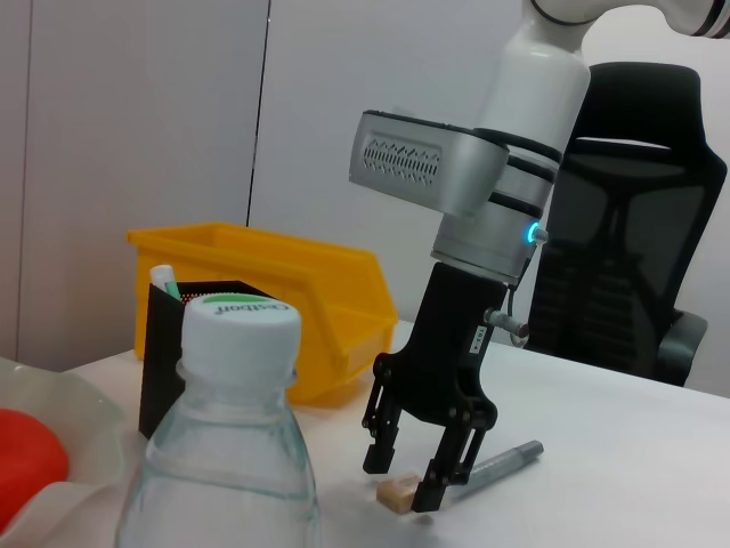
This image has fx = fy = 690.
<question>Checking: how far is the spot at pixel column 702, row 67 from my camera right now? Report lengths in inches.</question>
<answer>~69.2 in</answer>
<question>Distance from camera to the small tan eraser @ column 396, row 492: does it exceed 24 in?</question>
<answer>No</answer>
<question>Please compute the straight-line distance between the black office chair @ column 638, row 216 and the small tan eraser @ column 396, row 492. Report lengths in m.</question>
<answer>~1.480 m</answer>
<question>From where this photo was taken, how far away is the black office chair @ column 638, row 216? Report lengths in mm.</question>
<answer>~1727 mm</answer>
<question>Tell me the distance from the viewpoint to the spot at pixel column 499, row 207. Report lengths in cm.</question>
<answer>~38.5 cm</answer>
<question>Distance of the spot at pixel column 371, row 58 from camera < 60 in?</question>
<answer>Yes</answer>
